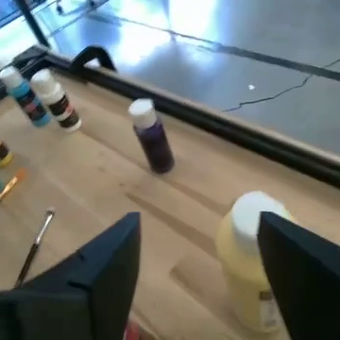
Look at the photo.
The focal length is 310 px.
Input: how much further forward from the jaw tips to the black rail near (x=273, y=142)
Output: Roughly 27.4 cm.
Input: How far does the black rail near (x=273, y=142) sit to either side of the jaws?
Output: 11.1 cm to the right, roughly.
